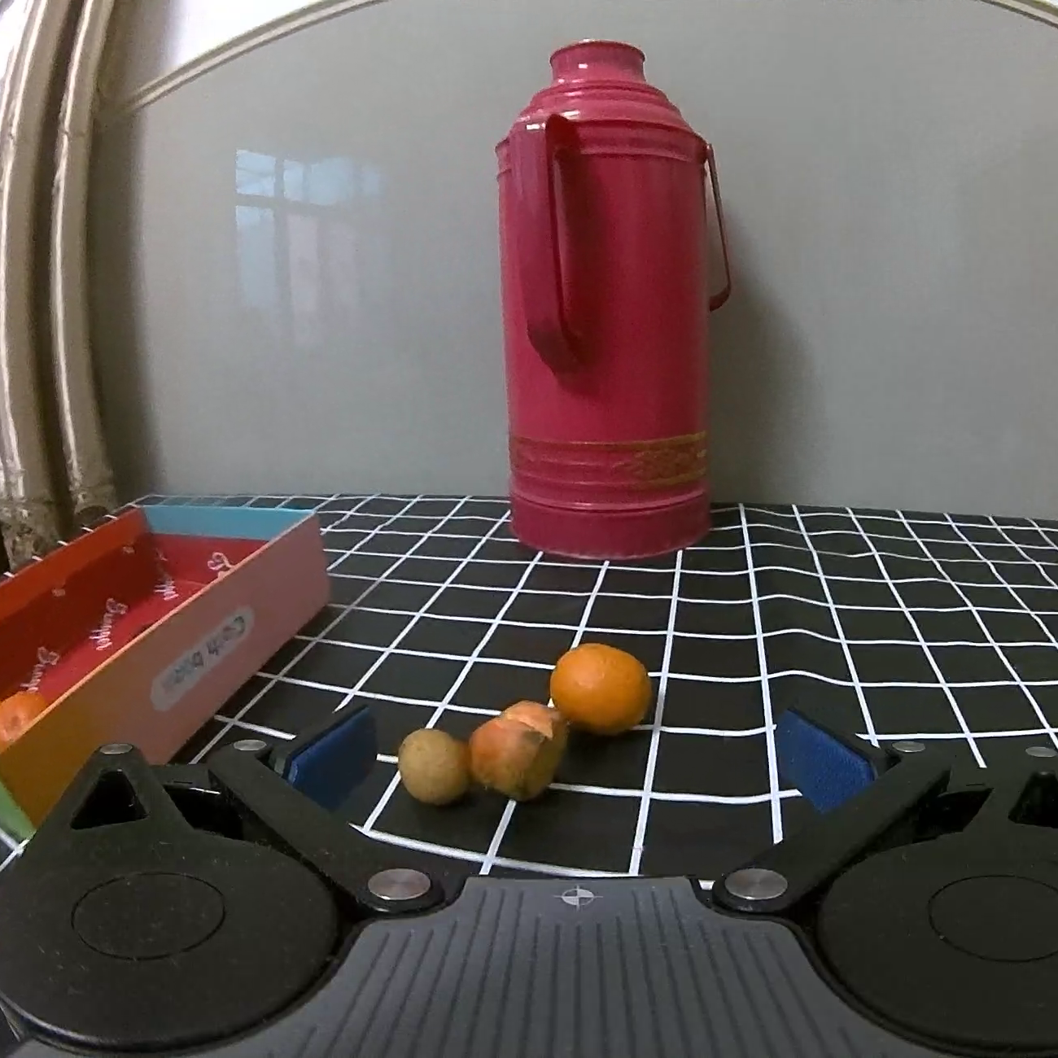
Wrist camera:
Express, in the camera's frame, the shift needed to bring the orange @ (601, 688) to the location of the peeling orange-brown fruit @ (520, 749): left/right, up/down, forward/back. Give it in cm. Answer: Left by 2.8 cm; down by 1.4 cm; back by 3.1 cm
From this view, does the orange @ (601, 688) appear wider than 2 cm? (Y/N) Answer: Y
